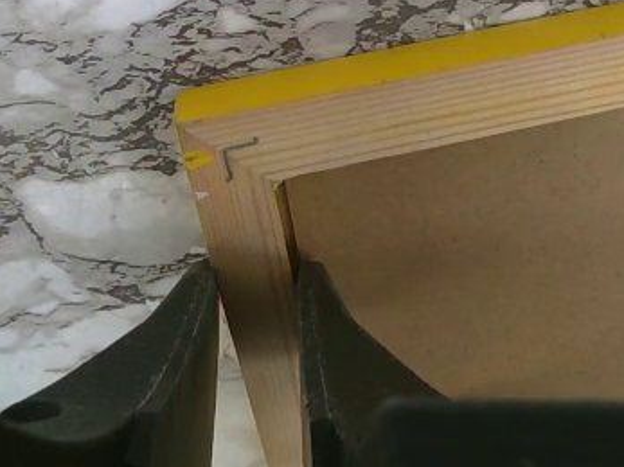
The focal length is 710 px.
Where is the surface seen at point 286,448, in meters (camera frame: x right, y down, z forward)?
(-0.006, 0.051, 0.170)

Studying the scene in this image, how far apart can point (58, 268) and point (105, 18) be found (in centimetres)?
5.7

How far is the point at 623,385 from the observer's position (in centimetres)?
18.1

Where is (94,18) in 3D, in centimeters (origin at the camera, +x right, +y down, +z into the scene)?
(-4.2, -4.1, 13.1)

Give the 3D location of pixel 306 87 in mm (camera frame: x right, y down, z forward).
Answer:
(-1, -27, 131)

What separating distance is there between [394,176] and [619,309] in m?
0.07

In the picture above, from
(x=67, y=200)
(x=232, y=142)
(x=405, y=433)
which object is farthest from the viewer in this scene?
(x=67, y=200)

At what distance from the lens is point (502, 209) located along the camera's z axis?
151 millimetres

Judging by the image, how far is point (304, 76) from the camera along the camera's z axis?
13.5cm

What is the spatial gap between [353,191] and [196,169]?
0.110ft

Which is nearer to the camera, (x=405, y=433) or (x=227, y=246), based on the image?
(x=405, y=433)

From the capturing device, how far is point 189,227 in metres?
0.15

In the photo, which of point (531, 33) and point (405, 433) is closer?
point (405, 433)

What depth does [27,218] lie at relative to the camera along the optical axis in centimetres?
14.9

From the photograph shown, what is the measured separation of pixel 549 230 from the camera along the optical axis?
6.11 inches

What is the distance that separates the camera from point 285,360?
15.5 centimetres

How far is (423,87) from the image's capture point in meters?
0.13

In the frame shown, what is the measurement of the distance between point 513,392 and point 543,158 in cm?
6.3

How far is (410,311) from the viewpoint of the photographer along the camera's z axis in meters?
0.16

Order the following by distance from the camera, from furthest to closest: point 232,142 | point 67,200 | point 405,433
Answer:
point 67,200 > point 232,142 > point 405,433

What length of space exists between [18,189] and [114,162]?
0.02 m

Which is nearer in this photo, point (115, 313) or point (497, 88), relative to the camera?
point (497, 88)
